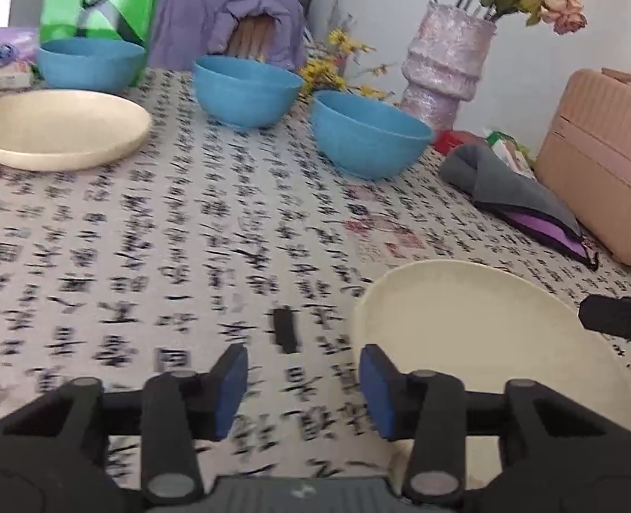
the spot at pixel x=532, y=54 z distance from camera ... 36 inches
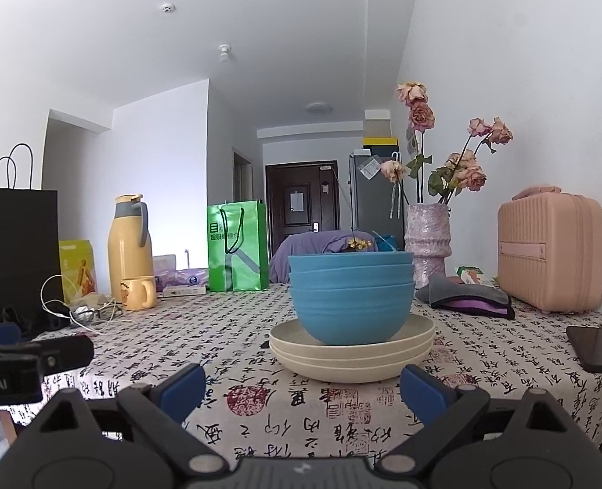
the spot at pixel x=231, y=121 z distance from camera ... 150 inches
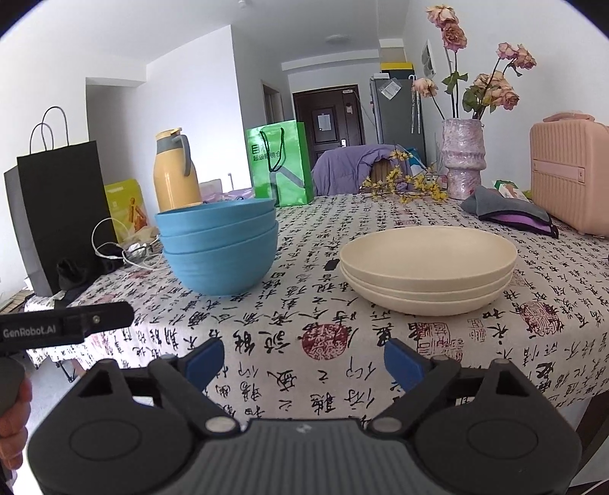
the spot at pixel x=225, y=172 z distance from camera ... 117 inches
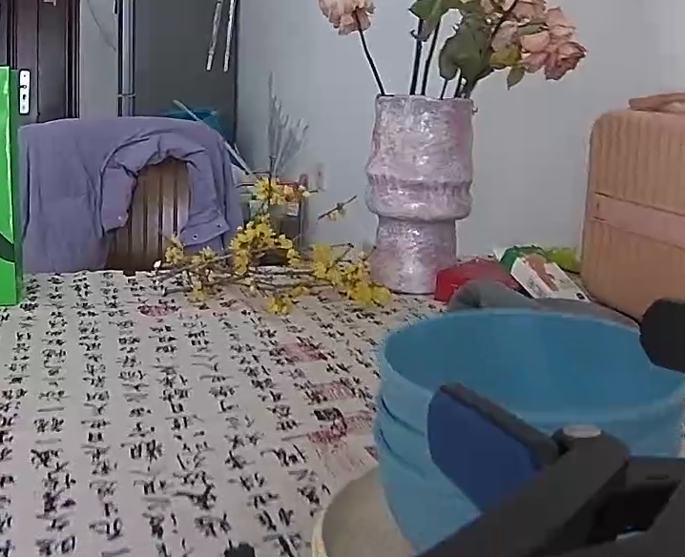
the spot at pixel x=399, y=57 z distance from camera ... 66 inches
